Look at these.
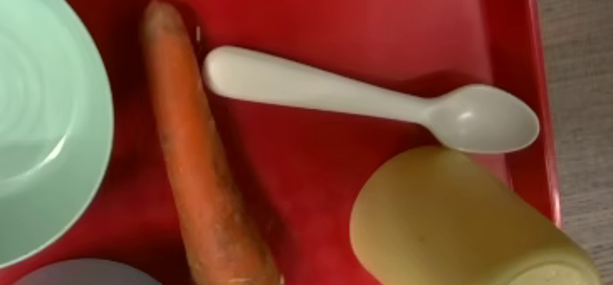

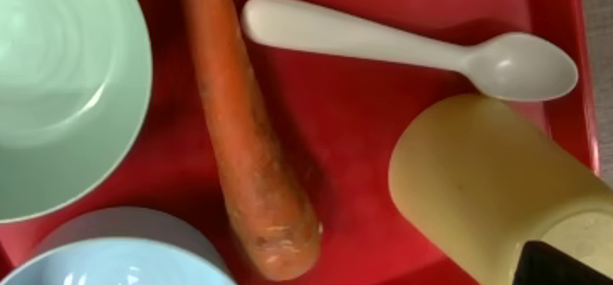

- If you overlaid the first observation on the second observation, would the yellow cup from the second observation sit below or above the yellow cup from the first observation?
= above
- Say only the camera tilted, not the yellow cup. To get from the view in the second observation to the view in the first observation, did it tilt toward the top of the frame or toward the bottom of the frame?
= toward the top of the frame
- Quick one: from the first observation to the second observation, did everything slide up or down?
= up
